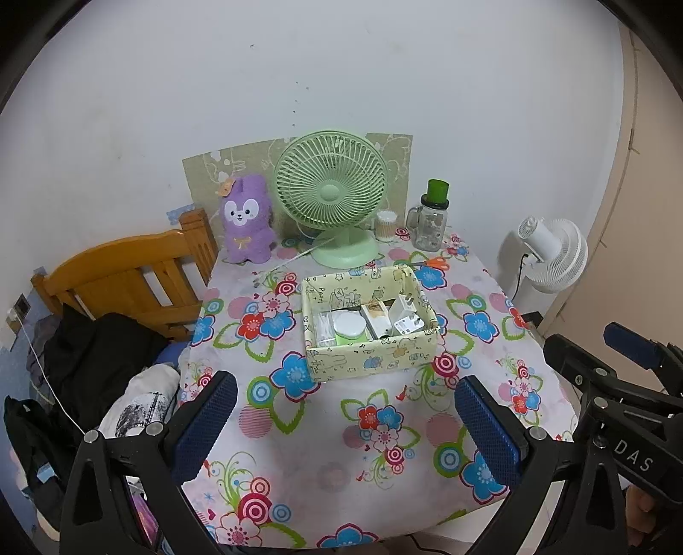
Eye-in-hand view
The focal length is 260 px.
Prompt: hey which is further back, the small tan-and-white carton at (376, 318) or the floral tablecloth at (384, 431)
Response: The small tan-and-white carton

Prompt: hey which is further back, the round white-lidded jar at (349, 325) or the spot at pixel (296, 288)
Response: The spot at pixel (296, 288)

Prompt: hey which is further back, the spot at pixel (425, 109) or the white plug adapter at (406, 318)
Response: The spot at pixel (425, 109)

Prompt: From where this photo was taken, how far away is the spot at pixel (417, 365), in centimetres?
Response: Around 41.4 cm

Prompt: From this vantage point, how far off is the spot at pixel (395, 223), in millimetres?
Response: Around 664 mm

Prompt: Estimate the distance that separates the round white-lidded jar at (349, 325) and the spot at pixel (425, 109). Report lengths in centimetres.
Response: Around 57.0 cm

